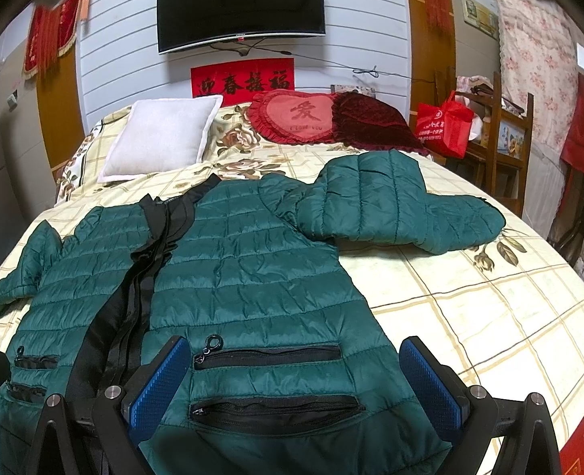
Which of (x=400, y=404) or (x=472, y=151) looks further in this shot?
(x=472, y=151)

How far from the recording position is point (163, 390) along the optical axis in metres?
0.070

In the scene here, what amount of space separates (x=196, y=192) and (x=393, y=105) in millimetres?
1238

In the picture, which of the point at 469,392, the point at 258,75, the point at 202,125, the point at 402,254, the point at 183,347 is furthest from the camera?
the point at 258,75

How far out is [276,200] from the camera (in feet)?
1.248

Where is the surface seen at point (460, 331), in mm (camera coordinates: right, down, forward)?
(170, 88, 194)

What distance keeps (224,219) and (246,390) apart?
0.840 ft

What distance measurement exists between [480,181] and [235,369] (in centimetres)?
128.8

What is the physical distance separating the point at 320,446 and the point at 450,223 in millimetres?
336

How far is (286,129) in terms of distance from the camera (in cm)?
102.4

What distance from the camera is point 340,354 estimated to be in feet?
0.558

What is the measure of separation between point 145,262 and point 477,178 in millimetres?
1303

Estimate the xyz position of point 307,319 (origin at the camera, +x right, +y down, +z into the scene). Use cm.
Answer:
(1.3, 6.8, 19.9)

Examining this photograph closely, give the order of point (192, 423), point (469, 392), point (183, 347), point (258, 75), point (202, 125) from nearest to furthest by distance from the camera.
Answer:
point (469, 392) → point (183, 347) → point (192, 423) → point (202, 125) → point (258, 75)

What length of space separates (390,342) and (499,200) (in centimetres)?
123.4

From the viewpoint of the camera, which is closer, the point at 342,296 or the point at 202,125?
the point at 342,296

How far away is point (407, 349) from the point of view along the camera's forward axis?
0.306 ft

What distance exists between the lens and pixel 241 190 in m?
0.419

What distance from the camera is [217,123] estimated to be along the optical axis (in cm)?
98.5

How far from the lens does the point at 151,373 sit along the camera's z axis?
0.069 meters

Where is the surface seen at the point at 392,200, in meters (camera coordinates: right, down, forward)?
(0.124, -0.048, 0.289)

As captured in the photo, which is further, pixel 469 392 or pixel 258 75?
pixel 258 75

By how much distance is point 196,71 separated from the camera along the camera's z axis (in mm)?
932
